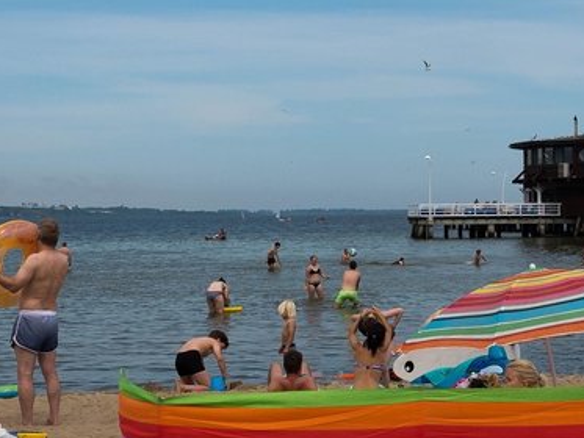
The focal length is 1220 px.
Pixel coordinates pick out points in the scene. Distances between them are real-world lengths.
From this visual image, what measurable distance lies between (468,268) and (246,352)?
25.1 meters

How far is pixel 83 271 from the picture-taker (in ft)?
159

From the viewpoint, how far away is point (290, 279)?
126 ft

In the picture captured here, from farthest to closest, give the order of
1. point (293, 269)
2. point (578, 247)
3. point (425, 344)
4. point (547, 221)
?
point (547, 221)
point (578, 247)
point (293, 269)
point (425, 344)

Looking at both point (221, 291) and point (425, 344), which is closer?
point (425, 344)

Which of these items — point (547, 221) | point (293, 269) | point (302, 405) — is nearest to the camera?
point (302, 405)

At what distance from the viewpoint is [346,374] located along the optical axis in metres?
14.5

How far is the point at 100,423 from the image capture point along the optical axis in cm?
1127

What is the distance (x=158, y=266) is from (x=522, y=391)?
1752 inches

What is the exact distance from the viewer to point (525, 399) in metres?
6.05

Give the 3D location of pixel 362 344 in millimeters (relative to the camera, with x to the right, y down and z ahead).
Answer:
(622, 1110, 10743)

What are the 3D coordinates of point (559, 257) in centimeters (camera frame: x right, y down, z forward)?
(1080, 155, 4889)

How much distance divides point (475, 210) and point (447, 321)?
6200 cm

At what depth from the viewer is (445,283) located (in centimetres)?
3547

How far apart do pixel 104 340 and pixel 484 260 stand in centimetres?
2829

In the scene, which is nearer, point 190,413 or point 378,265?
point 190,413

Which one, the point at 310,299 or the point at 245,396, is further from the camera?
the point at 310,299

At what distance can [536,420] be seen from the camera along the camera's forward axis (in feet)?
19.9

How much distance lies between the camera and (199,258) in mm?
57271

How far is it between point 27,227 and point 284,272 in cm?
3177

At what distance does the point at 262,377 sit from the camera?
15829 mm

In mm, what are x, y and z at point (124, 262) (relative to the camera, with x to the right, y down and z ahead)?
(-7694, 1976, 56268)

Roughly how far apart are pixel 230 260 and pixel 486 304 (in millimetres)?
45910
